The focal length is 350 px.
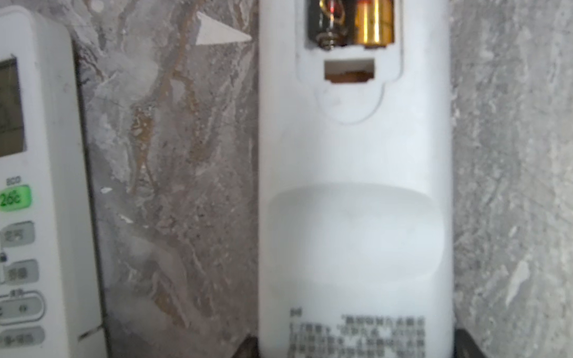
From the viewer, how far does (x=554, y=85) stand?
0.265 feet

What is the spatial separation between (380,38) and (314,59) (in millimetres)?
16

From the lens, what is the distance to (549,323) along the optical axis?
8.4 centimetres

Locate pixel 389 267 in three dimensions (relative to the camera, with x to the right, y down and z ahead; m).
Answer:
(0.024, 0.019, 0.079)

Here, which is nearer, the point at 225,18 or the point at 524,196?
the point at 524,196

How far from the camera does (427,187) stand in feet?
0.250

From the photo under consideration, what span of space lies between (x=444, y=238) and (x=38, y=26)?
131 mm

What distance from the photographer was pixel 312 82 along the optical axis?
0.271 feet

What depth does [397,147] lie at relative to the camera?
0.077 meters

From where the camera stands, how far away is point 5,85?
123 mm

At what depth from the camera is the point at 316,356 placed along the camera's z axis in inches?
3.35

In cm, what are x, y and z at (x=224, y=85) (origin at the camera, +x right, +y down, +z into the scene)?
(-1.8, -2.8, 11.5)

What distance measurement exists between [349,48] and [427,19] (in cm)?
1.9

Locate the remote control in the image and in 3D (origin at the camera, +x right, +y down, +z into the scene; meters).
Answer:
[354,221], at (0.016, 0.009, 0.081)

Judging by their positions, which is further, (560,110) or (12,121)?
(12,121)

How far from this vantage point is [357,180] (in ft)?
0.262

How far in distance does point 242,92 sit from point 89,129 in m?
0.056
